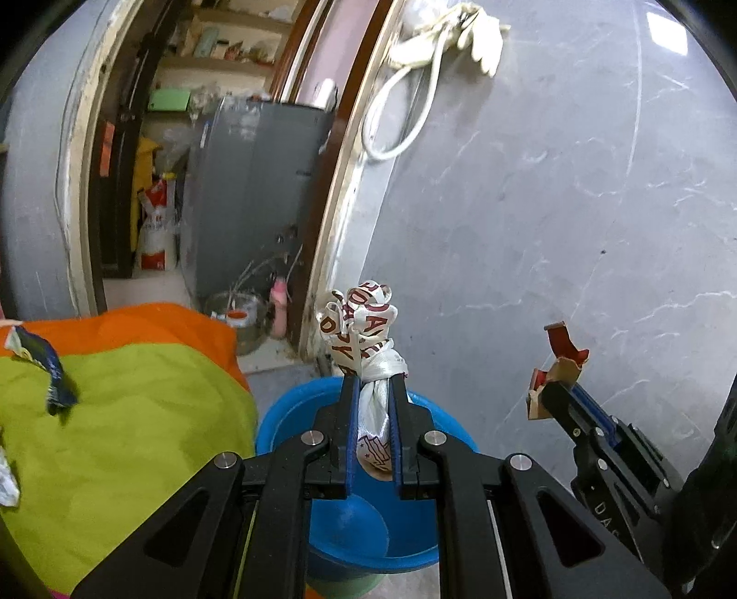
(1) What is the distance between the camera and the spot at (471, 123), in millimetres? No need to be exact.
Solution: Roughly 526 millimeters from the viewpoint.
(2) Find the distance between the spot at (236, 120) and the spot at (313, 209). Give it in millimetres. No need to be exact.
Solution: roughly 437 millimeters
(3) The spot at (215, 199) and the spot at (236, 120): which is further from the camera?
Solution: It would be the spot at (215, 199).
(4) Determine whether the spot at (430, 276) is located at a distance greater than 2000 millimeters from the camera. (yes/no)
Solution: no
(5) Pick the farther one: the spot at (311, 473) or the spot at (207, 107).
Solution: the spot at (207, 107)
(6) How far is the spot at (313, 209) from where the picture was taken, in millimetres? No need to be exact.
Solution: It's roughly 818 millimeters from the lens.
